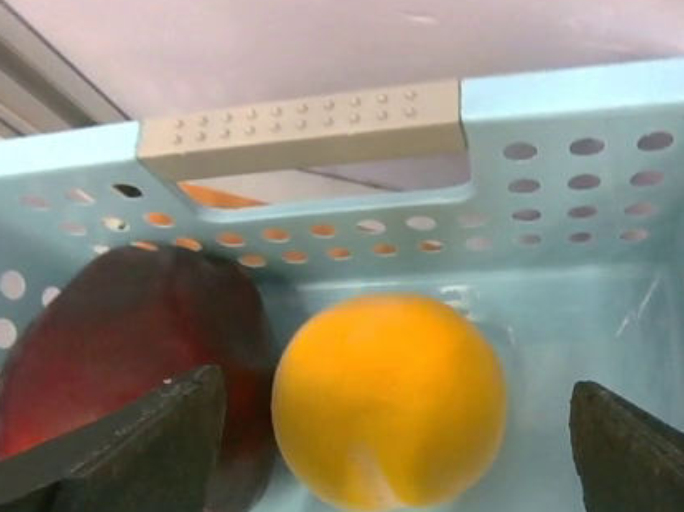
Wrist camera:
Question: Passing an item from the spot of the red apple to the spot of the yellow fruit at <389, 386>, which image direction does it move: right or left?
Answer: right

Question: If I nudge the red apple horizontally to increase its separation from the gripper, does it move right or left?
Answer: left

